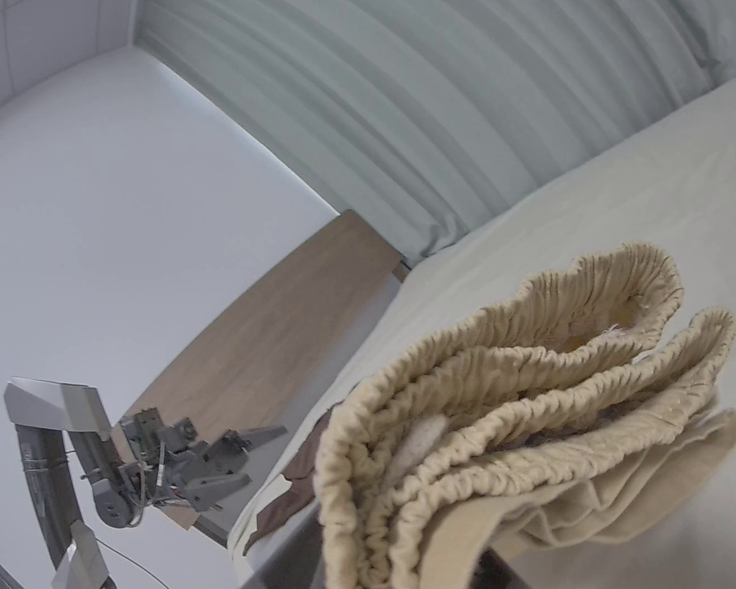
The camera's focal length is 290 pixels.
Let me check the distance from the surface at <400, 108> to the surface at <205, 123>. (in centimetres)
106
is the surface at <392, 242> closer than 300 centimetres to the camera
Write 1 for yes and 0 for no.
1
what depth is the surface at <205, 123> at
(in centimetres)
137
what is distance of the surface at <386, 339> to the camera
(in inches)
37
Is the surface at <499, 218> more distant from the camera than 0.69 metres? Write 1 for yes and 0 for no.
1
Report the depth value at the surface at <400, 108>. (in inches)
43
